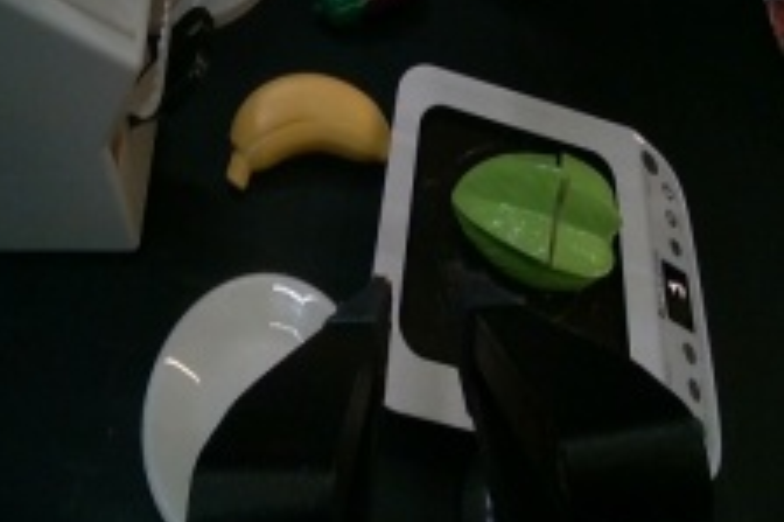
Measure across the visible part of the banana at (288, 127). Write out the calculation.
Physical size ≈ 7.7 cm
Endpoints: (233, 137), (378, 111)
Apparent size = sqrt((378 - 233)^2 + (137 - 111)^2) = 147 px
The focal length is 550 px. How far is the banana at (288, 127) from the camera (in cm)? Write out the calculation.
Depth = focal length * physical size / apparent size = 550 * 7.7 / 147 = 28.8 cm
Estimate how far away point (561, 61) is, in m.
0.37
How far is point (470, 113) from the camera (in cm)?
30.6
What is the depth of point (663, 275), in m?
0.29
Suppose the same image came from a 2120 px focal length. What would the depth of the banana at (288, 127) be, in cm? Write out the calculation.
Depth = focal length * physical size / apparent size = 2120 * 7.7 / 147 = 111.0 cm
